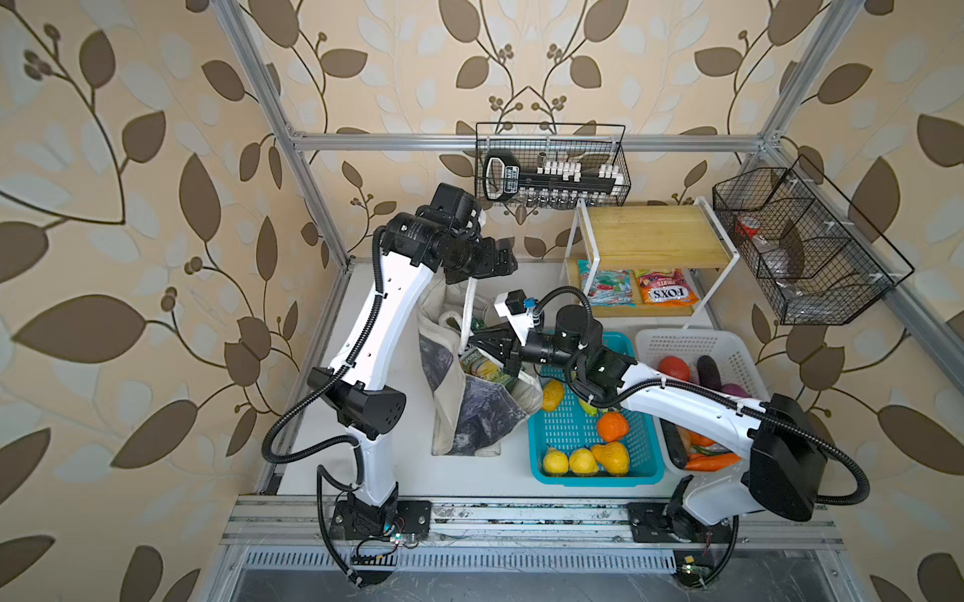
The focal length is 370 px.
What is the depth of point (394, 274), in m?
0.489
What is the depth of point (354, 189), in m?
1.057
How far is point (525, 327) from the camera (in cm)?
63.1
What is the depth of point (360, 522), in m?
0.696
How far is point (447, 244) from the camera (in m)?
0.525
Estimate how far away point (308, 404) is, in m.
0.436
